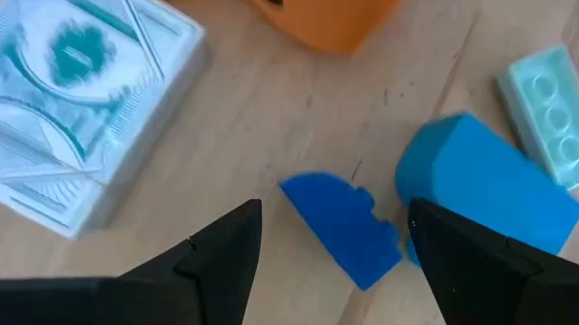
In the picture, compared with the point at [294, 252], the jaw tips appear higher.
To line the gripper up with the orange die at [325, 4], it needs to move 0.3 cm left.
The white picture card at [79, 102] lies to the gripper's left.
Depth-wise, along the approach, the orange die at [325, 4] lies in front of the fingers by 1.5 cm.
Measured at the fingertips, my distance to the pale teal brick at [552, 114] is 11.8 cm.
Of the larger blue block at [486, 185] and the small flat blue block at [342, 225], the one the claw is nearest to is the small flat blue block.
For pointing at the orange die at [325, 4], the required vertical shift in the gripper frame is up.
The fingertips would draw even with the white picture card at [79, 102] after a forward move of 1.3 cm.
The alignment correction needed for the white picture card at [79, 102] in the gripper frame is 9.0 cm left and 3.5 cm up.
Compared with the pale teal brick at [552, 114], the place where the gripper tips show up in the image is lower.
